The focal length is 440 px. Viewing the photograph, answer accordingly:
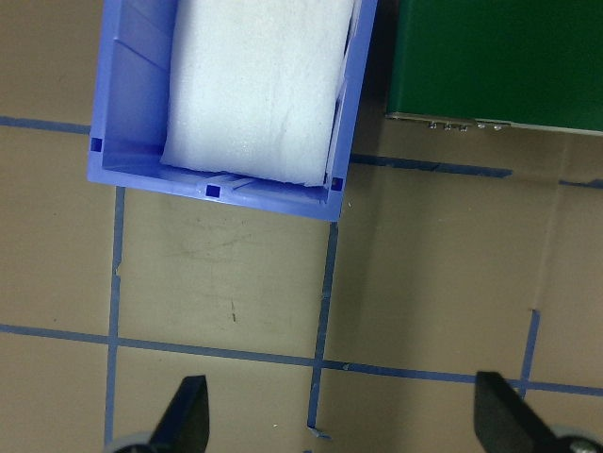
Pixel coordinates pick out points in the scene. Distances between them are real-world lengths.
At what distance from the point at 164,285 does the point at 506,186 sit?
39.6 centimetres

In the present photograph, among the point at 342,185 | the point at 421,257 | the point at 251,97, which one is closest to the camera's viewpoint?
the point at 342,185

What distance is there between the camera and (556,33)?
15.24 inches

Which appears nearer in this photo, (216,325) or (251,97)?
(251,97)

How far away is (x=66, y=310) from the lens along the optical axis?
509 mm

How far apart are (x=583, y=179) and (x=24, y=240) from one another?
622 millimetres

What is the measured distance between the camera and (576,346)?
518mm

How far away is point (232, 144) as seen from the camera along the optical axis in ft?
1.441

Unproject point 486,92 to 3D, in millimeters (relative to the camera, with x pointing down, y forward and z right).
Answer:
(-122, 398, 160)

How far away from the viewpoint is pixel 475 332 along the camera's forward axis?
515 mm

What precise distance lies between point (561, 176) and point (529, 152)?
0.045 metres

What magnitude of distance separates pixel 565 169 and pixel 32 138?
0.574 metres

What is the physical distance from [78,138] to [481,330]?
0.499 meters

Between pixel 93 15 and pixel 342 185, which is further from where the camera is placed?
pixel 93 15

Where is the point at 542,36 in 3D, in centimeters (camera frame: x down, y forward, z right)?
(-16.9, 38.8, 20.6)

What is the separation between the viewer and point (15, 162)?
0.474 metres

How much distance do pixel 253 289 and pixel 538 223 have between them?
32.7cm

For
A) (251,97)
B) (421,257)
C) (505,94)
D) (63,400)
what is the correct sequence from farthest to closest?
(63,400), (421,257), (251,97), (505,94)

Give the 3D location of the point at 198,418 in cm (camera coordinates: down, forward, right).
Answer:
(5.8, 13.3, -3.3)

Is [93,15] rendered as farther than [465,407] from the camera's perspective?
No

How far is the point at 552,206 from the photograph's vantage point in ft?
1.590

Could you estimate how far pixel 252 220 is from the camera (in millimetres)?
485

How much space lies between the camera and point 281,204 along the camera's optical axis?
0.349 meters
